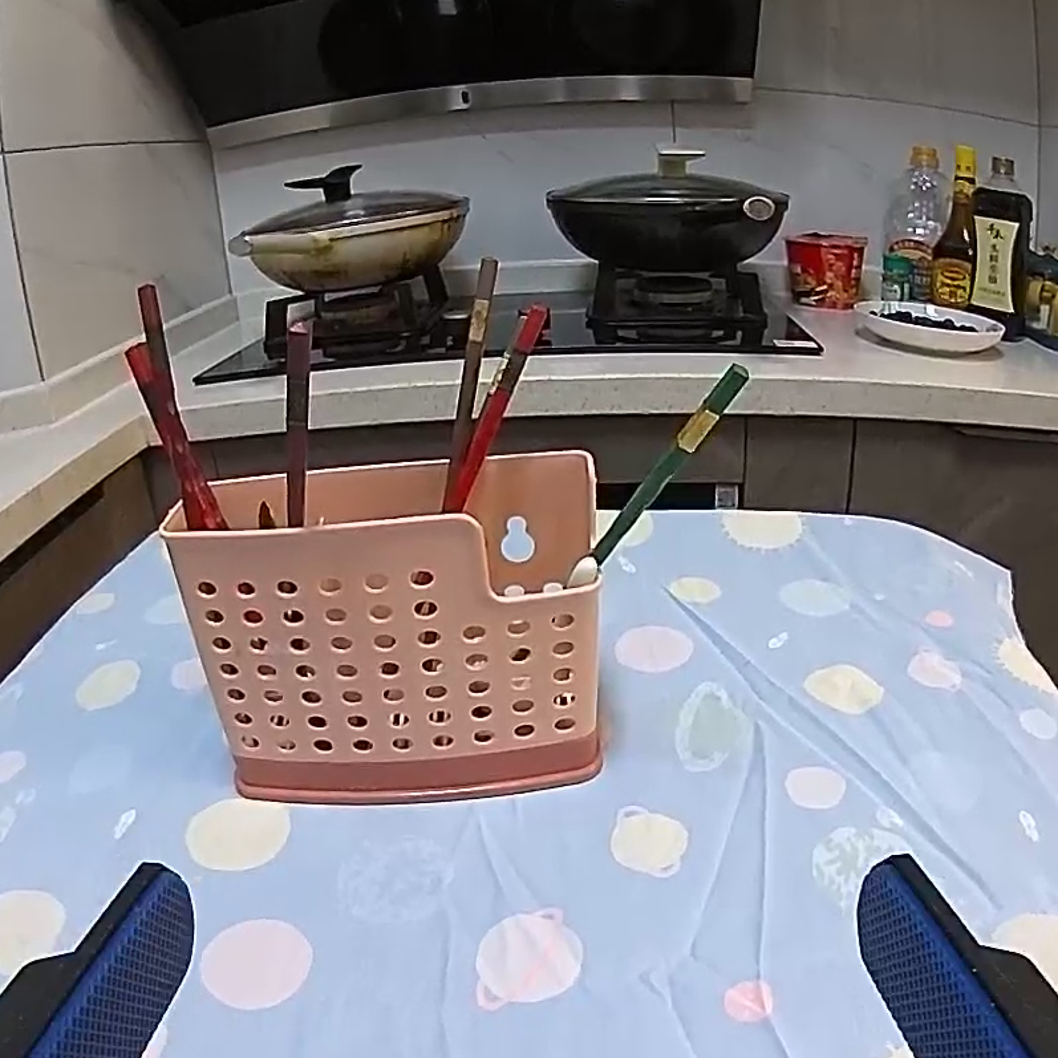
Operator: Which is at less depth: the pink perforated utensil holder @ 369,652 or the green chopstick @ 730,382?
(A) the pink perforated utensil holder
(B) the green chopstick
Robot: (B) the green chopstick
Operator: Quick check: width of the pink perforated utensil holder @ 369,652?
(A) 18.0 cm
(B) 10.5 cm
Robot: (A) 18.0 cm
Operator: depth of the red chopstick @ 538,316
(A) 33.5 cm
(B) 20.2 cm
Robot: (A) 33.5 cm
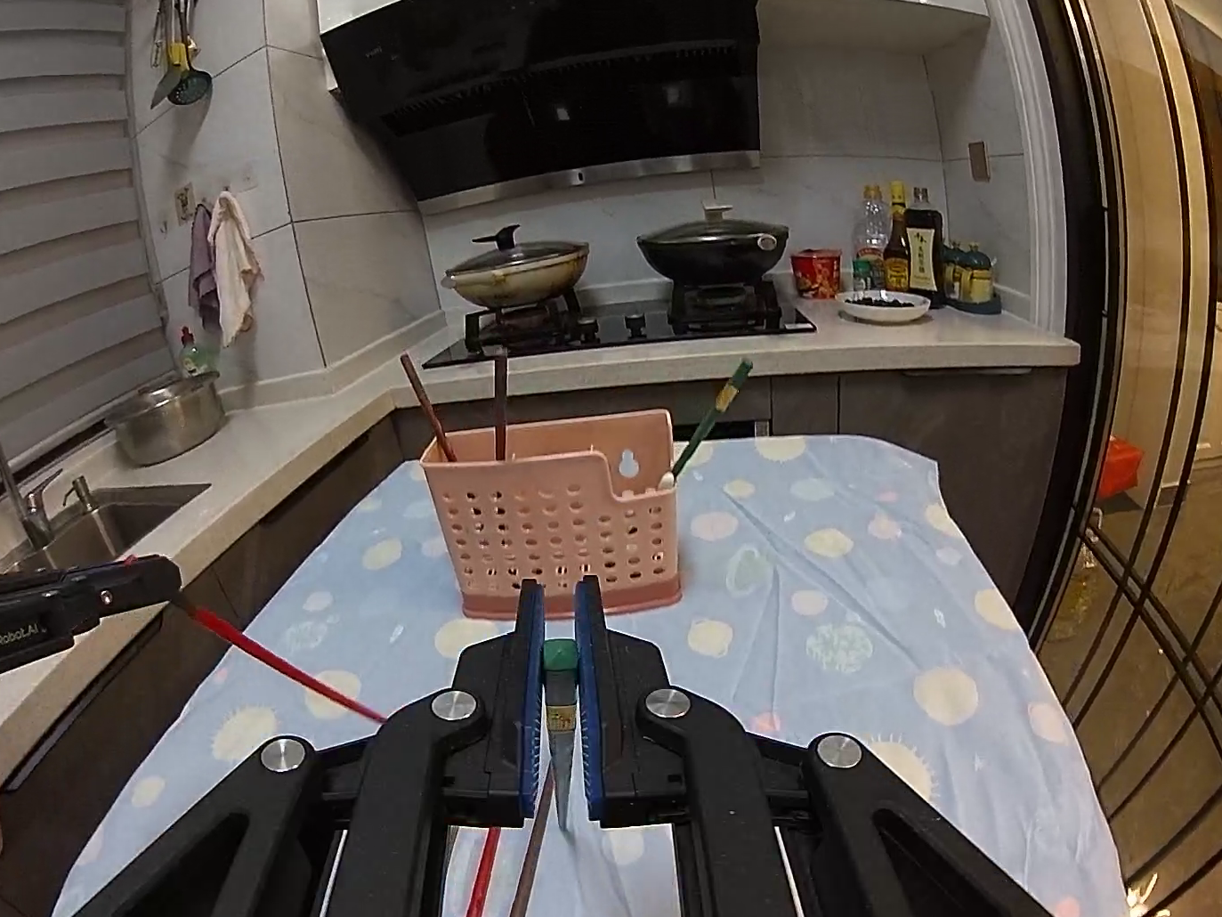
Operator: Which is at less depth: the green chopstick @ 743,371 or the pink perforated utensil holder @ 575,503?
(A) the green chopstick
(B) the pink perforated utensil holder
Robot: (A) the green chopstick
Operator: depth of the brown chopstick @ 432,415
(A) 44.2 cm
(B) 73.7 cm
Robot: (A) 44.2 cm
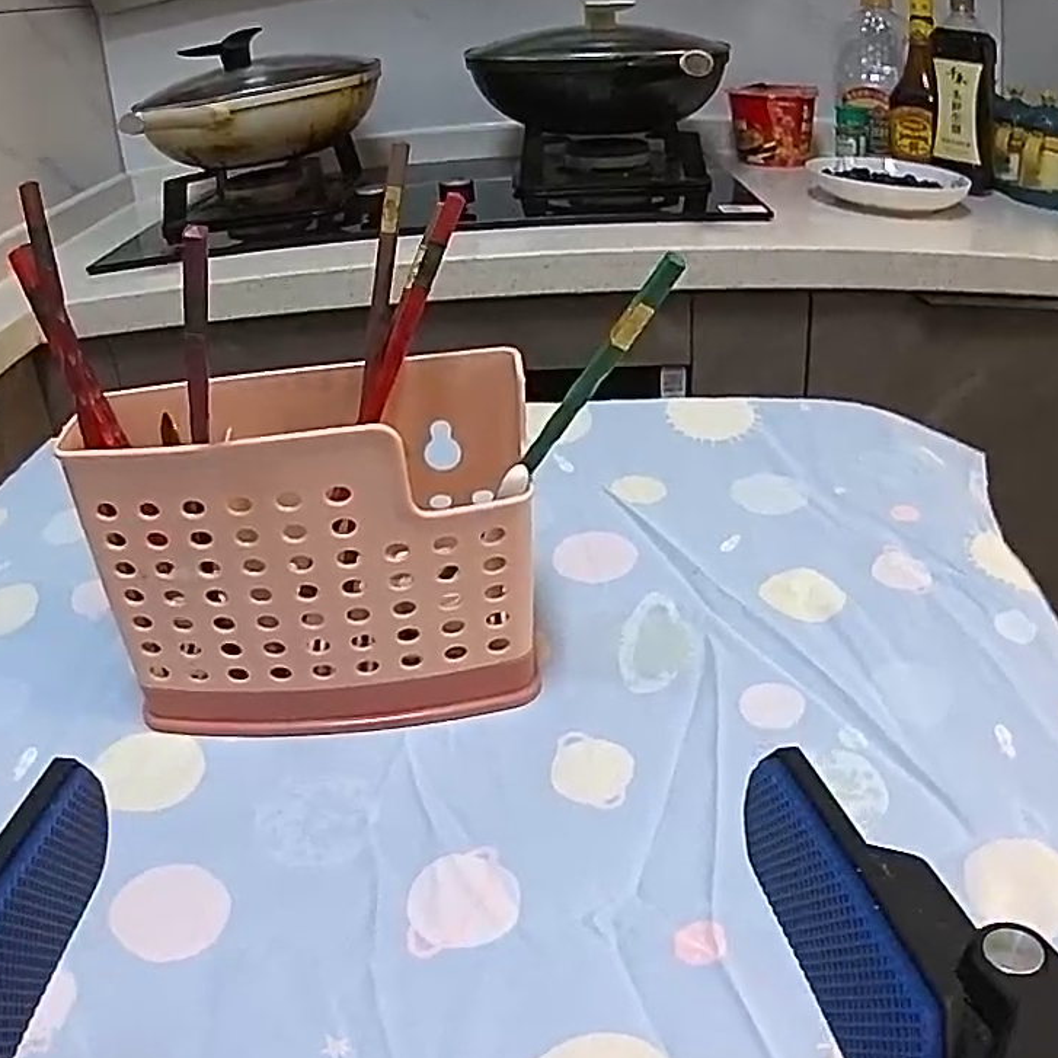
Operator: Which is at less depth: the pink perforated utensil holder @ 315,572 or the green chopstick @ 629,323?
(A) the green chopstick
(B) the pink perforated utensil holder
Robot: (A) the green chopstick
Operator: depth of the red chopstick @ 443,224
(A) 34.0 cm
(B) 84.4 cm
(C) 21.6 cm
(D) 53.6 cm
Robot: (A) 34.0 cm
